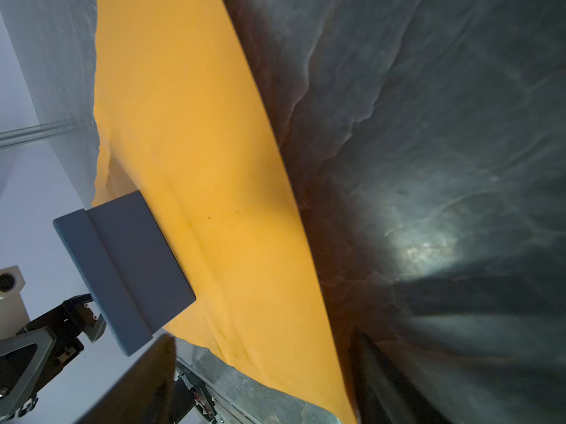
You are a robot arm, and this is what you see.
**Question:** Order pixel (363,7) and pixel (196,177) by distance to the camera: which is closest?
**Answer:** That's pixel (363,7).

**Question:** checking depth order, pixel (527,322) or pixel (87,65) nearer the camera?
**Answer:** Closer: pixel (527,322)

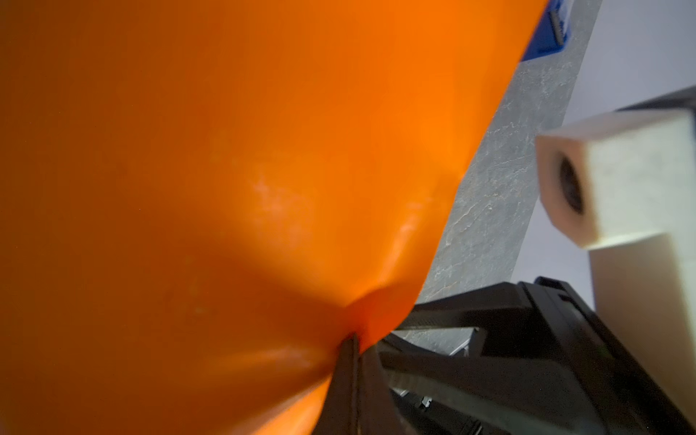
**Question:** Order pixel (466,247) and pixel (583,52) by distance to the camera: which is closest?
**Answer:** That's pixel (466,247).

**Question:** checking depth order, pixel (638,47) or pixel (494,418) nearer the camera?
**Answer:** Closer: pixel (494,418)

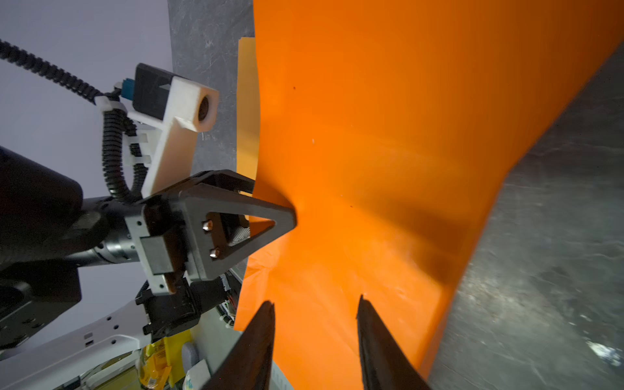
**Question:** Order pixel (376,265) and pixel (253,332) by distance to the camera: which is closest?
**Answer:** That's pixel (253,332).

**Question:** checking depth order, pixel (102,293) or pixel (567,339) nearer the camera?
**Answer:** Closer: pixel (567,339)

